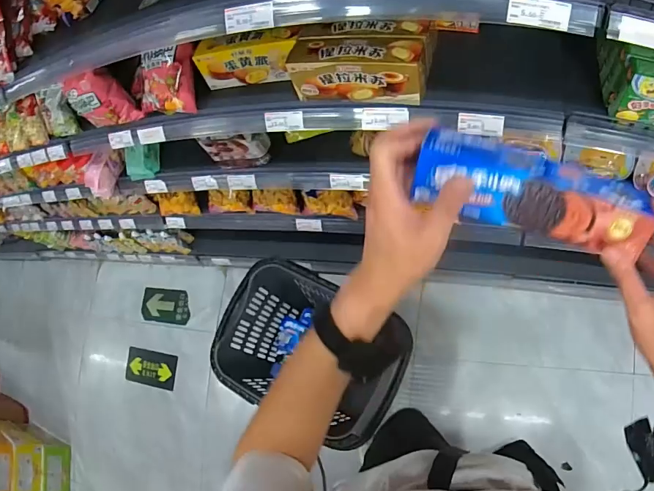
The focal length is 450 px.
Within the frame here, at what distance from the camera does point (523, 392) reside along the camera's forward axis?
138.7 cm

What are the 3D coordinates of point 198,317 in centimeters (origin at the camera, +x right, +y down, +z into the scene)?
(-56.3, 28.1, 187.0)

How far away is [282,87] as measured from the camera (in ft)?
3.099

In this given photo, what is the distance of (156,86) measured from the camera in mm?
907

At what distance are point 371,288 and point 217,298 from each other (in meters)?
1.565

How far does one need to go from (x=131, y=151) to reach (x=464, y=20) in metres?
0.954

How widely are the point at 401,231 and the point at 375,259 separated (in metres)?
0.037

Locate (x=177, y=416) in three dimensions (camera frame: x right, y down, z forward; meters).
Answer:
(-0.668, 0.663, 1.726)

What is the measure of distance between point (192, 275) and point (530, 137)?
4.864 ft

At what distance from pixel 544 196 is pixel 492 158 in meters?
0.053

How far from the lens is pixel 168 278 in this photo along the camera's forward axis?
1957mm

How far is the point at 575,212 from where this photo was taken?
12.90 inches

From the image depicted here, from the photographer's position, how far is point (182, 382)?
5.841 feet

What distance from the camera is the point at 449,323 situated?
1523 millimetres

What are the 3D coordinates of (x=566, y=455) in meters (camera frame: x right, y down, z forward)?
(0.803, 0.729, 1.272)

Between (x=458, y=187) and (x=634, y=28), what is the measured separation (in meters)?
0.411

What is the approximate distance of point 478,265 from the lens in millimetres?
1428

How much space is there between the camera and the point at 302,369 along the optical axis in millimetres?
394
